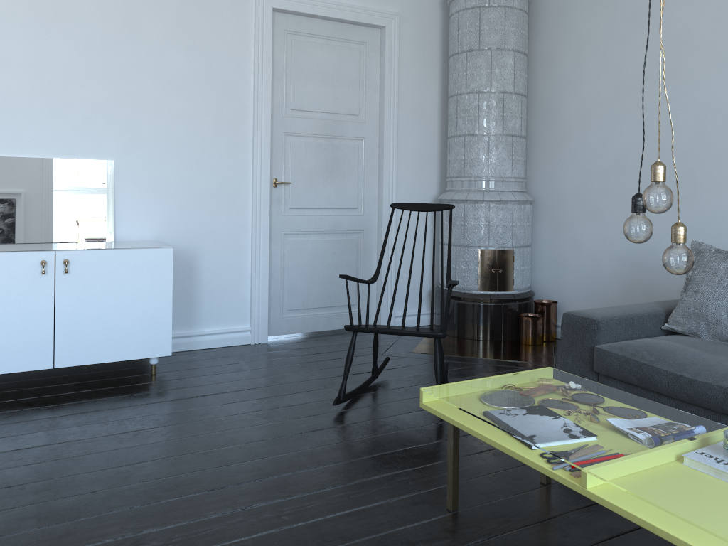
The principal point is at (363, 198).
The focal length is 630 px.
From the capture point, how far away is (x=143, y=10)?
3.99 meters

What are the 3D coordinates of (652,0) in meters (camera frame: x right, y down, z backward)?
(1.85, -1.27, -4.01)

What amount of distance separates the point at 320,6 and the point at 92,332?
2686 mm

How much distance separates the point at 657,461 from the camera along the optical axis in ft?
30.4

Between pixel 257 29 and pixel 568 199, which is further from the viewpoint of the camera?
pixel 568 199

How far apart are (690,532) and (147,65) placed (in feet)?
12.3

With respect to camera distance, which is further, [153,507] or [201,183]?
[201,183]

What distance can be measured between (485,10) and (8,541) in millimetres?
4148

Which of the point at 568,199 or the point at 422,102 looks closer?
the point at 568,199

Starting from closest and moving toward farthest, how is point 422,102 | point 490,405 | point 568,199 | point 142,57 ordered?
1. point 142,57
2. point 568,199
3. point 422,102
4. point 490,405

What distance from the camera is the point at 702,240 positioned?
370cm

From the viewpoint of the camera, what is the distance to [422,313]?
503 centimetres

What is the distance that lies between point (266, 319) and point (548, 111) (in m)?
2.62

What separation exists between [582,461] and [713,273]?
7436 millimetres

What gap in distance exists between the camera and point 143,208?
13.1 feet

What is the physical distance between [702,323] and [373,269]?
8.11ft

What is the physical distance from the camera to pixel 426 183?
16.6 feet

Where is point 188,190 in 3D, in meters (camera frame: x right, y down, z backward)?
(-1.16, -0.05, -4.14)

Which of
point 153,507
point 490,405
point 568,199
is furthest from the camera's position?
point 490,405

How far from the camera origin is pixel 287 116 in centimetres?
453

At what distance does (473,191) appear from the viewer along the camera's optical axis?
4644 mm

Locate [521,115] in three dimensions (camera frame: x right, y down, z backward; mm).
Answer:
(1187, -624, -4719)

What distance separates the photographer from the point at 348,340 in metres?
4.49
